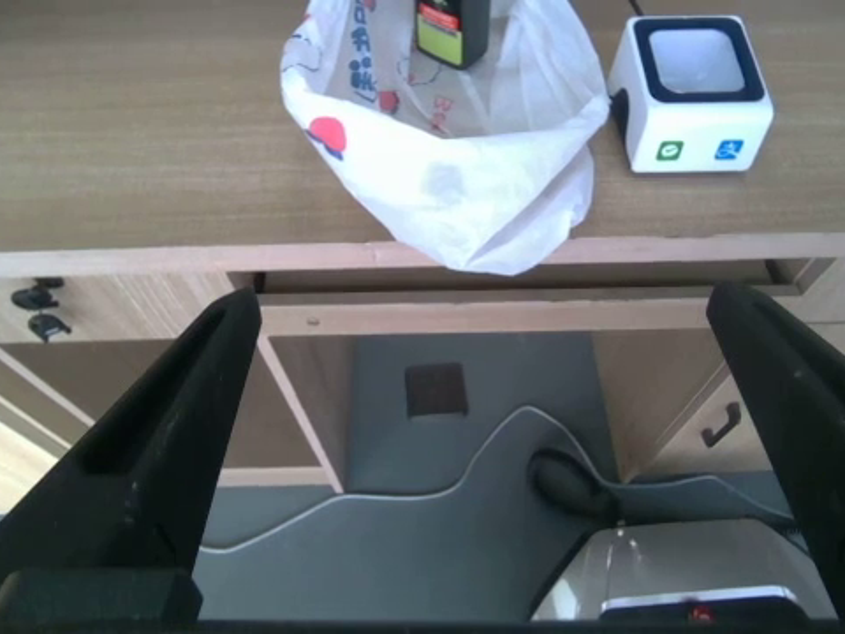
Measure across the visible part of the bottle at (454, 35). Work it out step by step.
Real span ≈ 6.4 cm
Opposite edges: (416, 35), (488, 35)
Apparent span = 488 − 416 = 72 px
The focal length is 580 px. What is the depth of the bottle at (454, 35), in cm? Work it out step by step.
Distance = focal length × real span / apparent span = 580 × 6.4 / 72 = 51.6 cm
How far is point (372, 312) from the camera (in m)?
0.520
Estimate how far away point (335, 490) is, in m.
1.011
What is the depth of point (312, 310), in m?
0.513
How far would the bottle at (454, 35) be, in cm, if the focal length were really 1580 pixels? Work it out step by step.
Distance = focal length × real span / apparent span = 1580 × 6.4 / 72 = 140.4 cm
